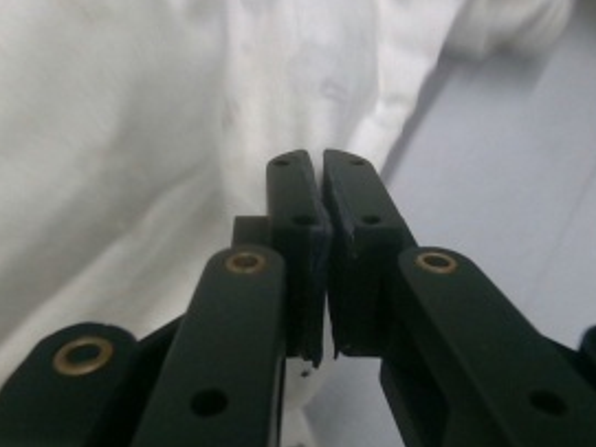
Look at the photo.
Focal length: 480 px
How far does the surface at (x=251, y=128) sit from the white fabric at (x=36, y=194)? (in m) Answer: I'd say 0.060 metres.
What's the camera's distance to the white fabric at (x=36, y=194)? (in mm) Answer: Looks like 117 millimetres.
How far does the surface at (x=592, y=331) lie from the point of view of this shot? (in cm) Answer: Roughly 6.7 centimetres.
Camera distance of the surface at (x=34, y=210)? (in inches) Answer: I'd say 4.5 inches.
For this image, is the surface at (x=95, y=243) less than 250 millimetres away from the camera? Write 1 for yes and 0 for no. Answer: 1
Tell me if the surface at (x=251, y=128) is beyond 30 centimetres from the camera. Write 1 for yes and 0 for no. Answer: 0
